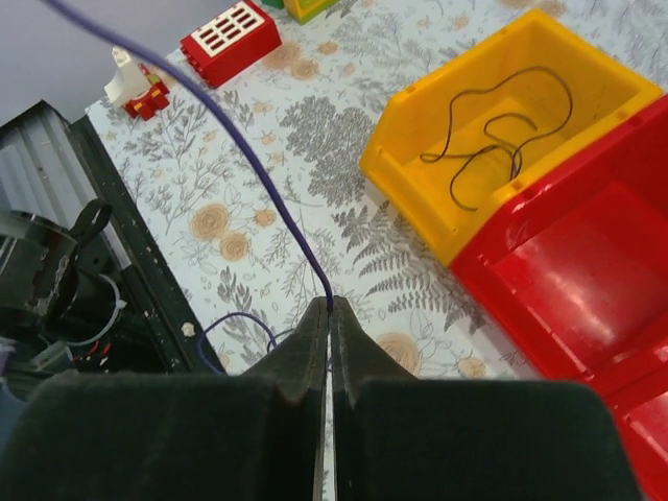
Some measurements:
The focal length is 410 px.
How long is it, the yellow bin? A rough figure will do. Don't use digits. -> eighteen centimetres
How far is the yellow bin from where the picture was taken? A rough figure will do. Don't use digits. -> thirty centimetres
